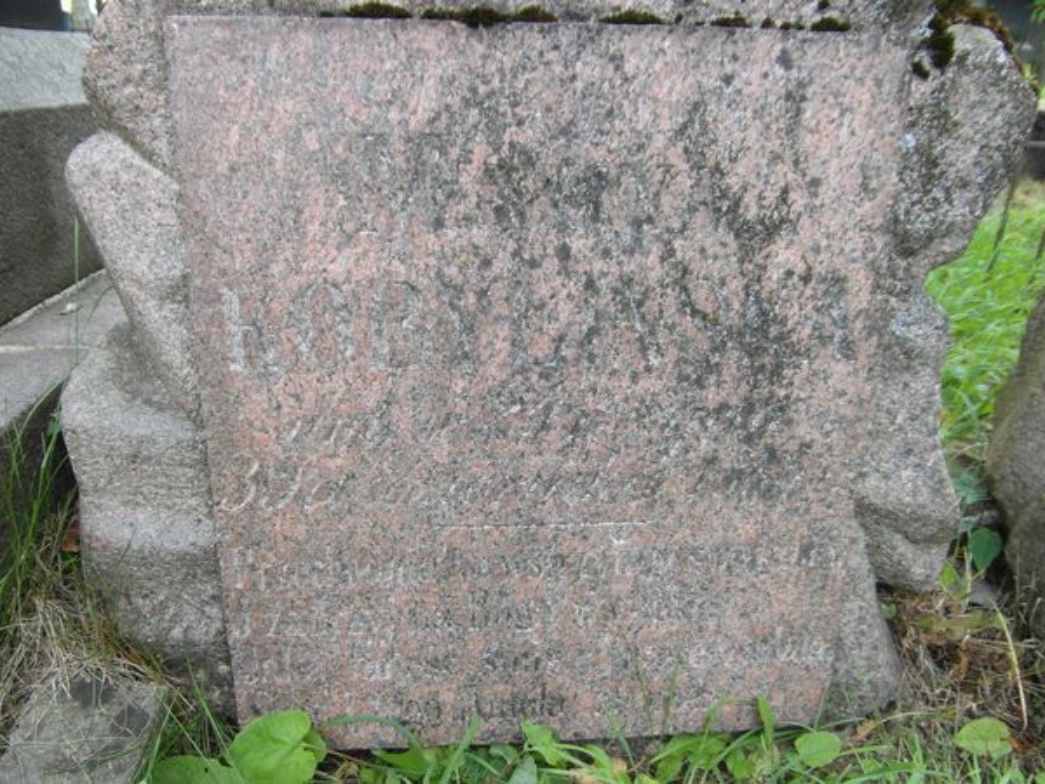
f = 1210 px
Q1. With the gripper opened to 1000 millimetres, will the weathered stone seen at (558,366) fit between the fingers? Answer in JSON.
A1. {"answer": true}

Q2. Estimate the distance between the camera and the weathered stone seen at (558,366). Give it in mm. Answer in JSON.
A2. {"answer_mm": 788}

